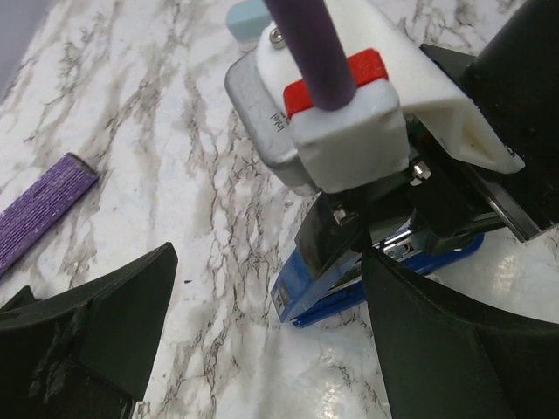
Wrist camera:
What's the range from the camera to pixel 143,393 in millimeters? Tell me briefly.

Close to 118 millimetres.

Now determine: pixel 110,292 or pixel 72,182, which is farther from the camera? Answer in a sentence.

Pixel 72,182 is the farther one.

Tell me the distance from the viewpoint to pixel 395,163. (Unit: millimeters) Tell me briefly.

Approximately 71 millimetres.

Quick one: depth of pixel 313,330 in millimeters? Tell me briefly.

255 millimetres or so.

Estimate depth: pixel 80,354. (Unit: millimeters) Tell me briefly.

Close to 82 millimetres.

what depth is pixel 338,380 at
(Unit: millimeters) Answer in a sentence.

The depth is 240 millimetres.

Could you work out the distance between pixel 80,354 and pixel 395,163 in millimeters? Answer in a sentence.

That's roughly 85 millimetres.

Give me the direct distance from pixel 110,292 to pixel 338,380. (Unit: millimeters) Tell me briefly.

Around 194 millimetres.

